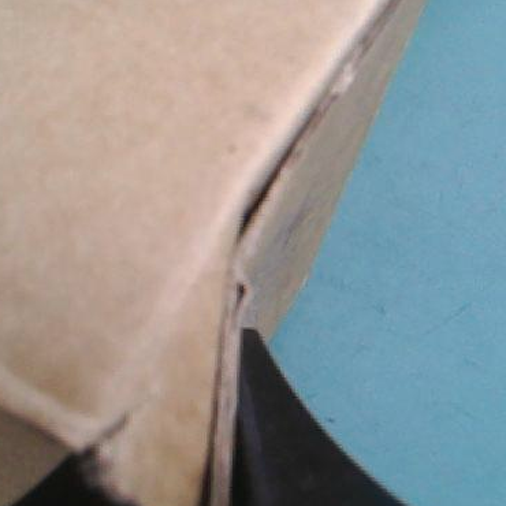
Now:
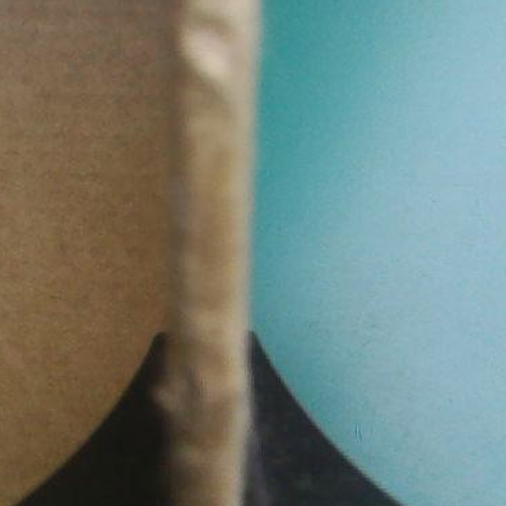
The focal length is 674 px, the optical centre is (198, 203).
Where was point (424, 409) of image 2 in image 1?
out of view
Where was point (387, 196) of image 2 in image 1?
out of view
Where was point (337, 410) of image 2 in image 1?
[427, 173]
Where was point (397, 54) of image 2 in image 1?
out of view
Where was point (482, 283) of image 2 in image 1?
out of view
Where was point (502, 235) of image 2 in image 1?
out of view
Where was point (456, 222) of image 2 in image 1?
out of view
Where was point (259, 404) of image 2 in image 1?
on the gripper
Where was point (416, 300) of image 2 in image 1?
out of view
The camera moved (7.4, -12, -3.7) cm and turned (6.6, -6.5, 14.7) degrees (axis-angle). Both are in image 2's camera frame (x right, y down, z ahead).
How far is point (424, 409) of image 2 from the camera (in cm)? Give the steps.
Same point in image 1: out of view, so can't triangulate
Depth: about 35.0 cm
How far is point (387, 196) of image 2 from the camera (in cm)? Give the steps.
Same point in image 1: out of view, so can't triangulate
Depth: about 40.1 cm
